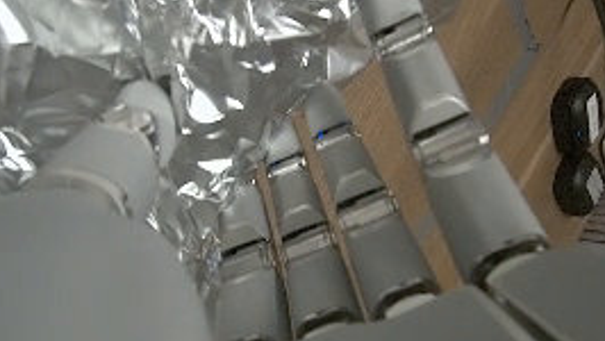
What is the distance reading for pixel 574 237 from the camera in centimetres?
66.1

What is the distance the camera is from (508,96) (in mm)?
507

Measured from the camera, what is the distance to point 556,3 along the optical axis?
1.747ft

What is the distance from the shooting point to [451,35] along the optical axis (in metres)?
0.435

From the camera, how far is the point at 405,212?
437mm

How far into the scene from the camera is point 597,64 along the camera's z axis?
611 mm

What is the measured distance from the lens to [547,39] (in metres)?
0.534

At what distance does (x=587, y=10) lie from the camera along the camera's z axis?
0.578m
